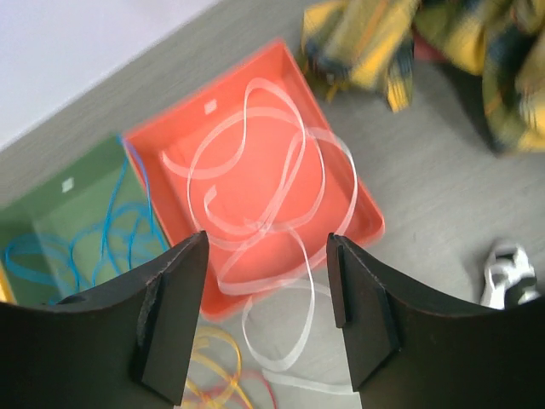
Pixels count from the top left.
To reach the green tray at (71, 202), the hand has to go left.
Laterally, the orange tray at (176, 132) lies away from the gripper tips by 10.3 centimetres left.
